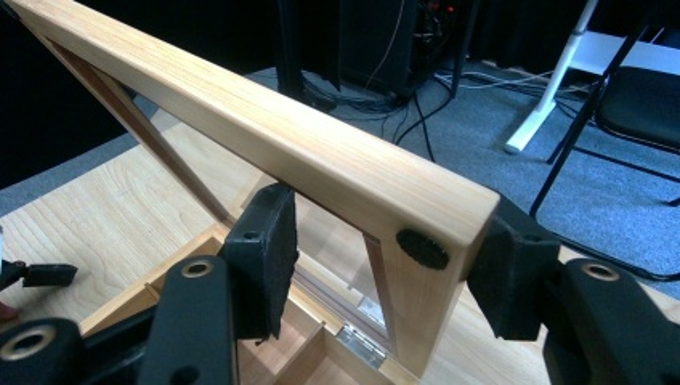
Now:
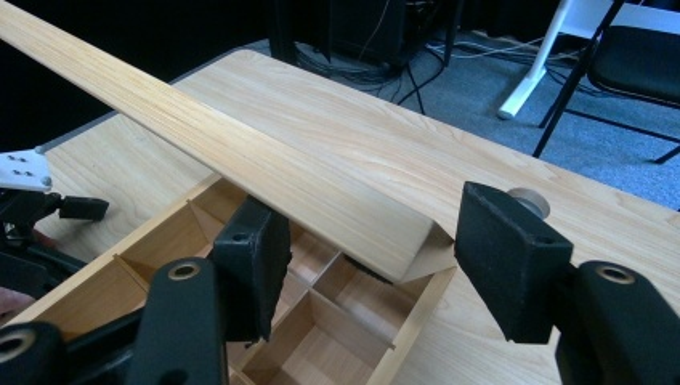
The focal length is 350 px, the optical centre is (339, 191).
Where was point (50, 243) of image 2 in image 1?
[10, 312]
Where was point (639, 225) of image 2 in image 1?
hidden
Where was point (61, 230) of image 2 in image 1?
[25, 297]
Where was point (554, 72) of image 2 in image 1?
[564, 106]
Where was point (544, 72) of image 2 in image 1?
[553, 105]
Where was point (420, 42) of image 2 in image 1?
[428, 71]
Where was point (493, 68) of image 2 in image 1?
[501, 99]
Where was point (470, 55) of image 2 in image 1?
[479, 85]
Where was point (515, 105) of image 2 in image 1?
[523, 139]
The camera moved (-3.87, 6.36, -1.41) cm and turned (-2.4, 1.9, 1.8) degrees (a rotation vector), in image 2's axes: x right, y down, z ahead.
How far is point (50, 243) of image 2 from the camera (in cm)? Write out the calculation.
In image 1: (10, 312)
Lens distortion: small
Corrected for the turn = (10, 312) rotated by (2.4, -1.9, -1.8) degrees = (-4, 310)
Shift in y = 310 - 243 = 67 px
Pixels from centre = 310 - 191 = 119 px
Depth = (focal length * move down - pixels from centre * move ahead) / shift = (350 * 6.36 - 119 * (-1.41)) / 67 = (2226 - (-167.79)) / 67 = 2393.79 / 67 = 35.7 cm
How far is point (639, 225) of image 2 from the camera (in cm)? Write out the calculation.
In image 1: hidden, so can't triangulate
Estimated depth ~ 37.5 cm
